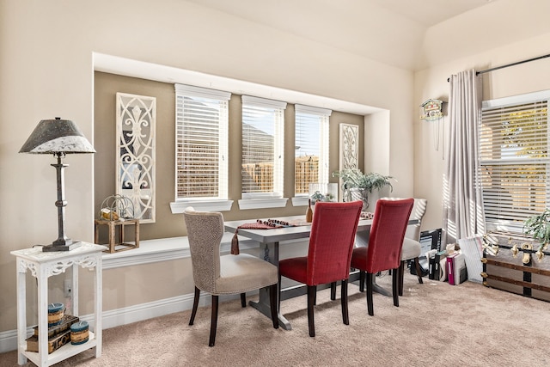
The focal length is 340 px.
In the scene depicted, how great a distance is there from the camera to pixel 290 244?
3.90 metres

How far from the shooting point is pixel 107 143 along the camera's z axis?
3207mm

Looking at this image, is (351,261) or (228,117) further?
(228,117)

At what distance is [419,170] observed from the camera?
16.7ft

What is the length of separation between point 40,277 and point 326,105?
12.0 feet

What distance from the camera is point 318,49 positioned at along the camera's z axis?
13.3 ft

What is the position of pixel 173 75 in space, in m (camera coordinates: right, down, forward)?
(-0.97, -1.04, 3.28)

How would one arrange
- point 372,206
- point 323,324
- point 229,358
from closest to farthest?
point 229,358 → point 323,324 → point 372,206

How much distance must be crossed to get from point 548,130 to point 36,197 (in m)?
4.96

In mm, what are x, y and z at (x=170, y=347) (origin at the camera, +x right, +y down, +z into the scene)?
(-754, 1185, 2473)

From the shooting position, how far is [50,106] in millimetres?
2551

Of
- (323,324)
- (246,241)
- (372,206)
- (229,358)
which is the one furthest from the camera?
(372,206)

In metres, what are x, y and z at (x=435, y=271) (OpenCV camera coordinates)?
(1.93, 1.05, 4.12)

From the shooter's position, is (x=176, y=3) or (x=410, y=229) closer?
(x=176, y=3)

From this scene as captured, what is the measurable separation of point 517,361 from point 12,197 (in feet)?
12.0

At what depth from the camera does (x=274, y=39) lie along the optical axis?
12.1ft

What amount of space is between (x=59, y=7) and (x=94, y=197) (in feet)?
4.98

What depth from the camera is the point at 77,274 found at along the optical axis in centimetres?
253

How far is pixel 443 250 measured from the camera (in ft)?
14.8

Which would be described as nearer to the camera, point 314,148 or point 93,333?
point 93,333

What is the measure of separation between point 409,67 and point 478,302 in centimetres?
328

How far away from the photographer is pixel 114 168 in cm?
325

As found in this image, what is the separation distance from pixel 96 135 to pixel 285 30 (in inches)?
87.4
